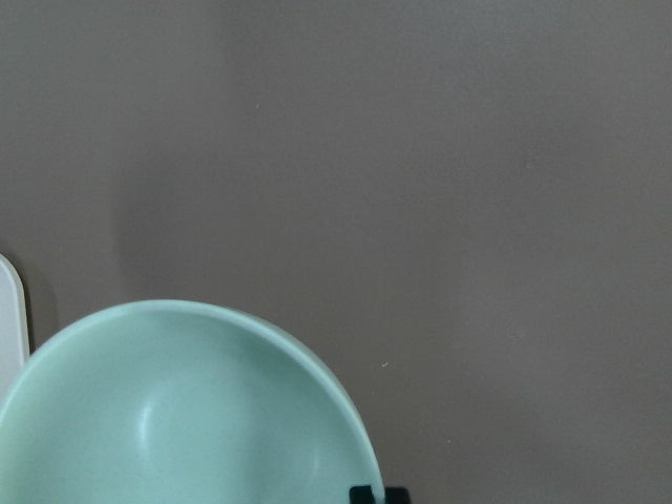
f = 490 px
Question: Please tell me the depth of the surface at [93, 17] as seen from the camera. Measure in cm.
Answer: 30.7 centimetres

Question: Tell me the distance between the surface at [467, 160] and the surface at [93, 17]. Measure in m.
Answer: 0.250 metres

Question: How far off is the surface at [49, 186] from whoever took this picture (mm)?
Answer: 320 millimetres

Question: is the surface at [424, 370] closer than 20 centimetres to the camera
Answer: No

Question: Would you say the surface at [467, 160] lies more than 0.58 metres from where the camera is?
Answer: No

